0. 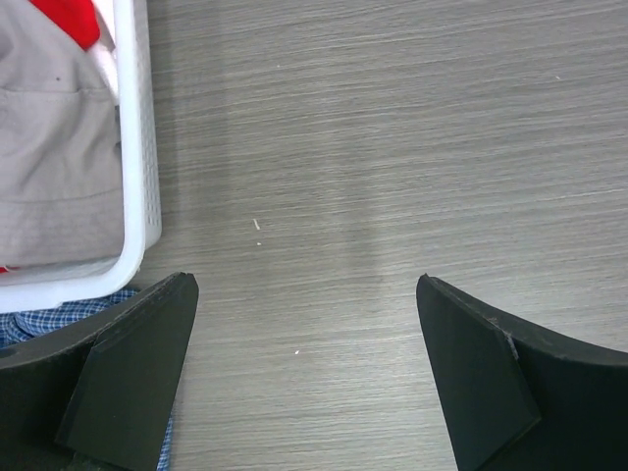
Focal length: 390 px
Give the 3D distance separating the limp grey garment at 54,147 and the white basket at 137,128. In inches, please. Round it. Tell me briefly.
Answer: I'd say 3 in.
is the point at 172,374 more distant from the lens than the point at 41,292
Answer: no
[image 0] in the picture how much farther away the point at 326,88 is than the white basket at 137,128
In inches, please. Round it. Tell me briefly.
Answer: I'd say 4 in.
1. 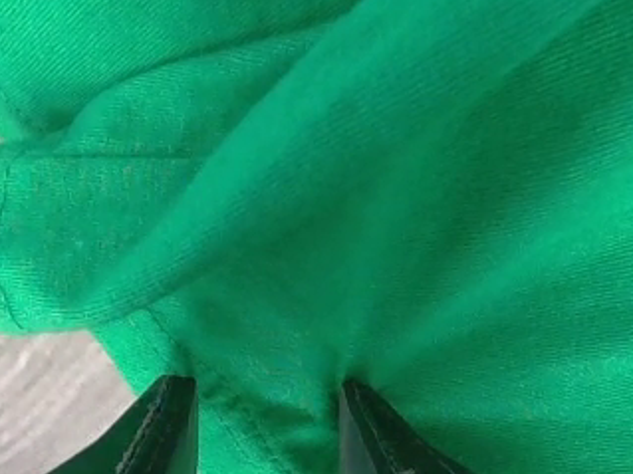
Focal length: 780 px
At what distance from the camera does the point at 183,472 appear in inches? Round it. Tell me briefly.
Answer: That's 5 in.
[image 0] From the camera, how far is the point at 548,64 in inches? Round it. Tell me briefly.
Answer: The camera is 13 in from the point at 548,64.
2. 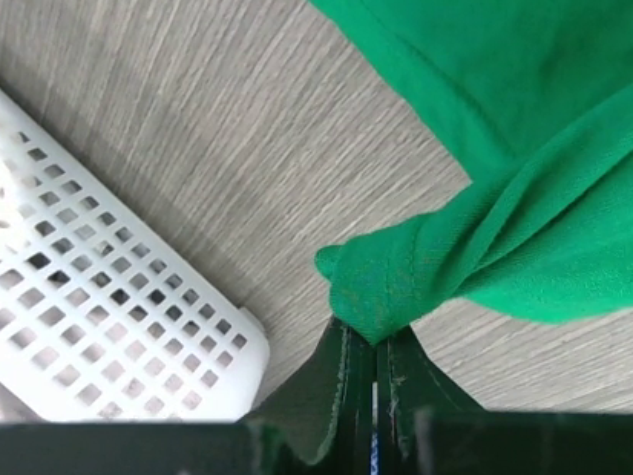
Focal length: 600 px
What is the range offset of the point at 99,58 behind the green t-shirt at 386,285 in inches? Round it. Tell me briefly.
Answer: Estimated 5 in.
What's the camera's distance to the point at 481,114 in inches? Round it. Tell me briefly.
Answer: I'd estimate 7 in.
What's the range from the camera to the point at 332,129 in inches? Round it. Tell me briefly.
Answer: Close to 9 in.
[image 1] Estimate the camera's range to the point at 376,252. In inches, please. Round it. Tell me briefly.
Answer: The depth is 5 in.
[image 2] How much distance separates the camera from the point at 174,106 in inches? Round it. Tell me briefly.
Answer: Depth: 10 in.
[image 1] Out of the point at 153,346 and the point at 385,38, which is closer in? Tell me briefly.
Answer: That would be the point at 385,38.
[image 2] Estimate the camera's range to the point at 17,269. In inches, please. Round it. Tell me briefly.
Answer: Roughly 10 in.
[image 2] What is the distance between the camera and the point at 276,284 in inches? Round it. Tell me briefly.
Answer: Roughly 12 in.
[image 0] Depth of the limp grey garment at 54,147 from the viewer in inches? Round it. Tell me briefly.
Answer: I'd estimate 11 in.
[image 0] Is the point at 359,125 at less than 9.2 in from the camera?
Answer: no
